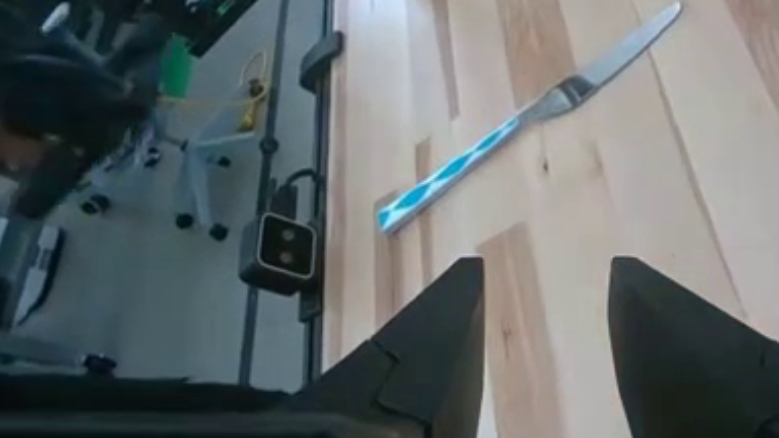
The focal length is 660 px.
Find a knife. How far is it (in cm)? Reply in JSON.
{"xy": [569, 94], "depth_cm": 37.7}
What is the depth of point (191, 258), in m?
2.60
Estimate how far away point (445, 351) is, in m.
0.07
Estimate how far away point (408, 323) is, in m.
0.08
